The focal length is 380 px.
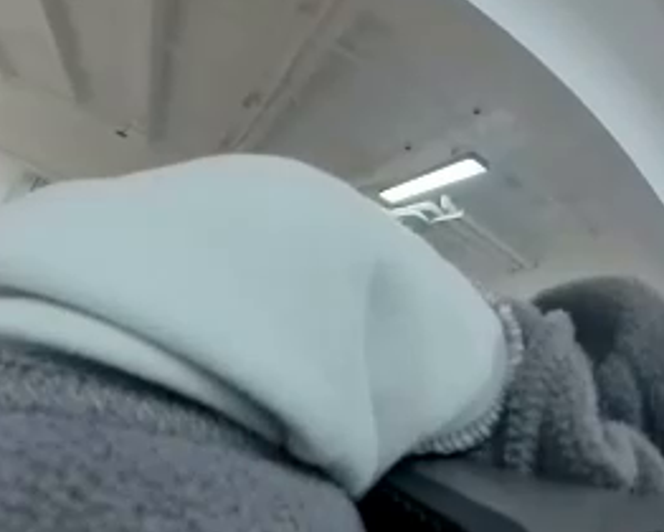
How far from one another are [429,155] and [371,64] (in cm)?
105.1

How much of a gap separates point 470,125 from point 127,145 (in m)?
5.35

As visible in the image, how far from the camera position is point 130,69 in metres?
3.87

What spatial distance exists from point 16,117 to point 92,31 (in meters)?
2.79

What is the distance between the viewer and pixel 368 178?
4642 millimetres

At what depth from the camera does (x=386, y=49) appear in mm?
2699

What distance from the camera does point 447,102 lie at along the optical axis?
2999mm

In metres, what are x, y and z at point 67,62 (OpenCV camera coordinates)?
(-3.239, -2.773, 3.775)

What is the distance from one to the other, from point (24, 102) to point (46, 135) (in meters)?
0.70

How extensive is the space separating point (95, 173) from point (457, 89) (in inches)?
219.61

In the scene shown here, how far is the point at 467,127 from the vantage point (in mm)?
3088

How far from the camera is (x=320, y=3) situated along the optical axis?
2.42 metres

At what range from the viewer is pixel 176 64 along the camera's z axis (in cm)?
357.0

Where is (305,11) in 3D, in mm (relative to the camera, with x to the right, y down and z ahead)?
(-79, -1836, 2529)

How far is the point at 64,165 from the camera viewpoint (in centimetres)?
514.7

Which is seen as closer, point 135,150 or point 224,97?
point 224,97

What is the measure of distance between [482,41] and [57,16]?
14.305 ft

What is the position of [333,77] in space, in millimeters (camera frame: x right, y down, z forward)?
(83, -1615, 3200)

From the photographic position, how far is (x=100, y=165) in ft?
18.09
